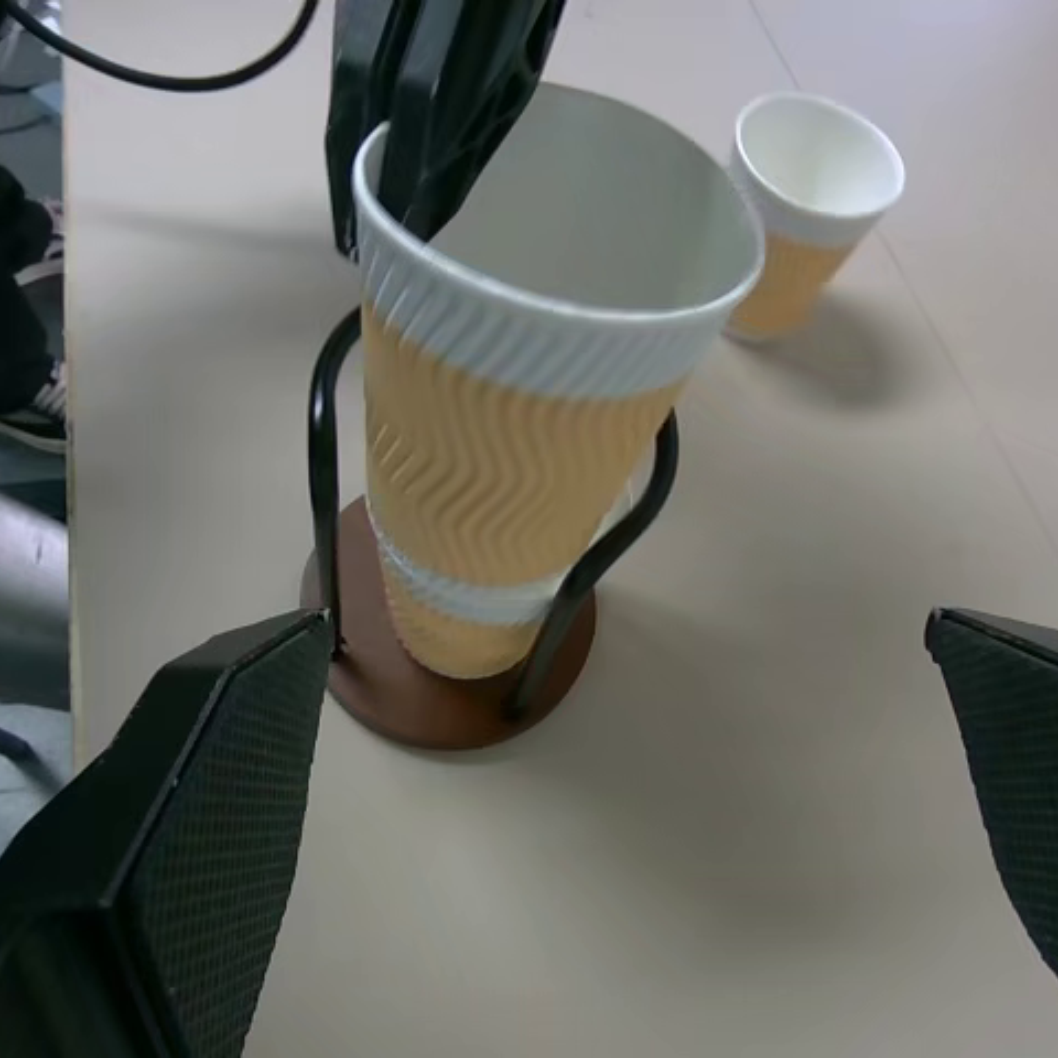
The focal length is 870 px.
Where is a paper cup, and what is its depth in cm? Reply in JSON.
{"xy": [536, 336], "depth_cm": 13.1}
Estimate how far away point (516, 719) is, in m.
0.297
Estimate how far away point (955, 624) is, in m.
0.096
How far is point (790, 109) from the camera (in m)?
0.362
